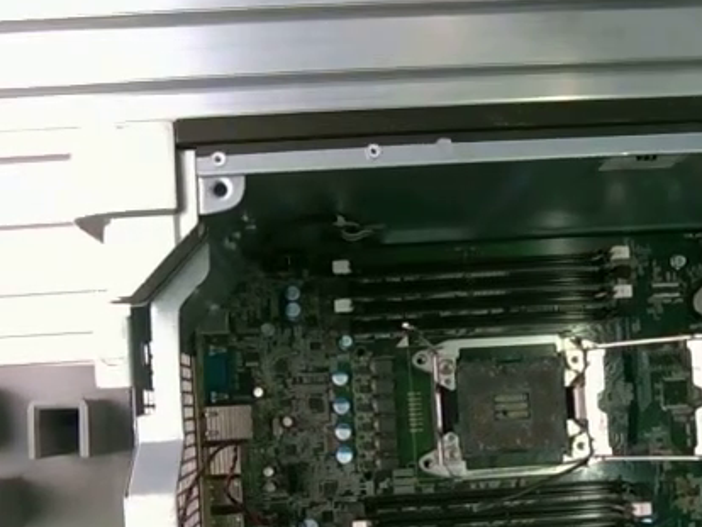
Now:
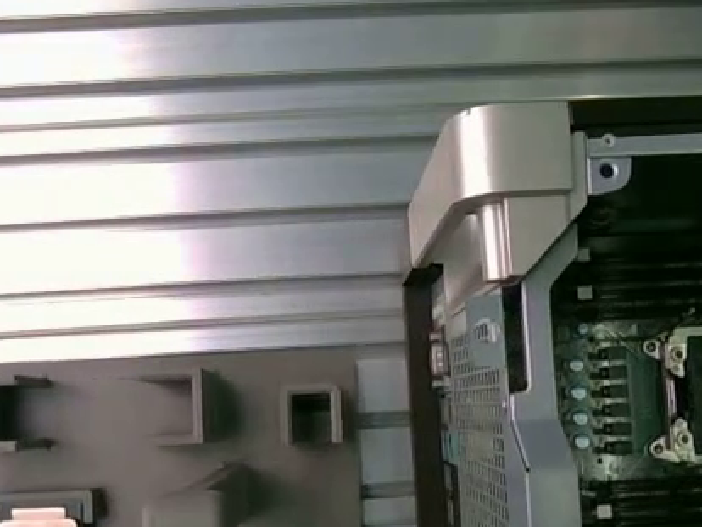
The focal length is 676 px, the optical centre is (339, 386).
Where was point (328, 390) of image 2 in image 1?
[76, 405]
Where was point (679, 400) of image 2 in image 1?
[446, 414]
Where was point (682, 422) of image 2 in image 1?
[452, 436]
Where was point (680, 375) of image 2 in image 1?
[451, 388]
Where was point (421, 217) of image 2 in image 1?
hidden
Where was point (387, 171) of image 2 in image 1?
hidden
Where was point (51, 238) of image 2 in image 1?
out of view
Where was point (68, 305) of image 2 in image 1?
out of view
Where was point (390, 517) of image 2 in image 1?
out of view
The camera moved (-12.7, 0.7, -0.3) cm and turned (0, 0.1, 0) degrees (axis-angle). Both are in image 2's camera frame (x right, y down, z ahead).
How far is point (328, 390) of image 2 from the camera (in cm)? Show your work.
Same point in image 1: (76, 405)
Lens distortion: small
Without the rotation = (76, 405) rotated by (0, -0.1, 0) degrees = (75, 405)
Parallax in x = 75 − 328 = -253 px
Pixels from centre = 75 − 339 = -264 px
Depth = (focal length × move right − pixels from centre × move ahead) / parallax = (676 × (-12.7) − (-264) × (-0.3)) / (-253) = (-8585.2 − 79.2) / (-253) = -8664.4 / (-253) = 34.2 cm
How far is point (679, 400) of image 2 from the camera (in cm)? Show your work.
Same point in image 1: (446, 414)
Lens distortion: small
Without the rotation = (446, 414) rotated by (0, -0.1, 0) degrees = (445, 414)
Parallax in x = 445 − 679 = -234 px
Pixels from centre = 445 − 339 = 106 px
Depth = (focal length × move right − pixels from centre × move ahead) / parallax = (676 × (-12.7) − 106 × (-0.3)) / (-234) = (-8585.2 − (-31.8)) / (-234) = -8553.4 / (-234) = 36.6 cm
